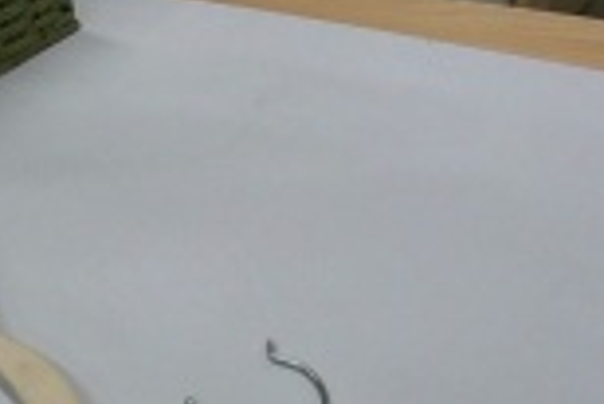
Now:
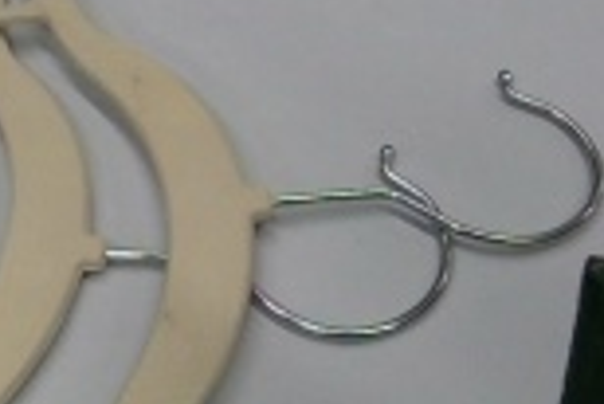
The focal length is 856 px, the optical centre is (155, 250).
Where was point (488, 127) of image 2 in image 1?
[257, 380]
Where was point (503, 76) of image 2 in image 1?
[269, 344]
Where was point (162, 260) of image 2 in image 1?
out of view
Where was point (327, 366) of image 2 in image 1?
out of view
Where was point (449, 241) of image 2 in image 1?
out of view
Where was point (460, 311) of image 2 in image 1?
out of view
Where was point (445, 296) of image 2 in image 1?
out of view
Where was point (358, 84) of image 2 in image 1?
[174, 357]
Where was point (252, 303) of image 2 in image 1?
out of view
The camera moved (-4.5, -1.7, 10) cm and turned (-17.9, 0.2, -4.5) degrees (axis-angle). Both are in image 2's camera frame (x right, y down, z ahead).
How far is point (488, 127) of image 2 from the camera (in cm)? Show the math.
Same point in image 1: (257, 380)
Lens distortion: small
With the camera's turn undone = (257, 380) rotated by (17.9, -0.2, 4.5) degrees = (254, 118)
Parallax in x = 254 − 488 = -234 px
Pixels from centre = 254 − 155 = 99 px
Depth = (focal length × move right − pixels from centre × move ahead) ÷ parallax = (856 × (-4.5) − 99 × 10) ÷ (-234) = (-3852 − 990) ÷ (-234) = -4842 ÷ (-234) = 20.7 cm
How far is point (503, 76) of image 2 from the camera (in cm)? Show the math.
Same point in image 1: (269, 344)
Lens distortion: small
With the camera's turn undone = (269, 344) rotated by (17.9, -0.2, 4.5) degrees = (270, 83)
Parallax in x = 270 − 503 = -233 px
Pixels from centre = 270 − 155 = 115 px
Depth = (focal length × move right − pixels from centre × move ahead) ÷ parallax = (856 × (-4.5) − 115 × 10) ÷ (-233) = (-3852 − 1150) ÷ (-233) = -5002 ÷ (-233) = 21.5 cm
